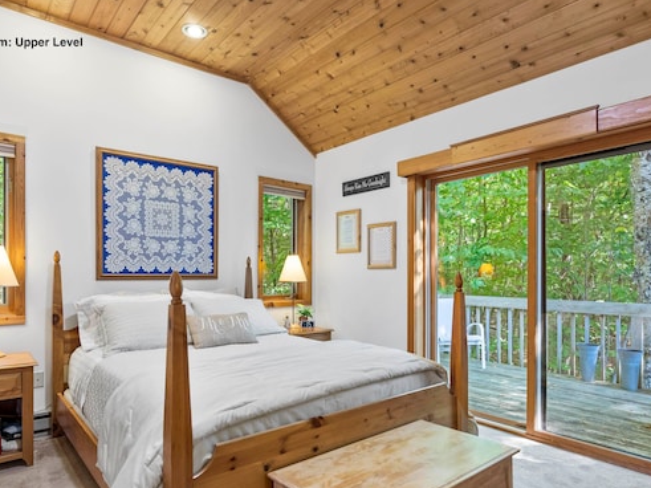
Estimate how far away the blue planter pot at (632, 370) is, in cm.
279.3
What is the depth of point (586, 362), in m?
2.971
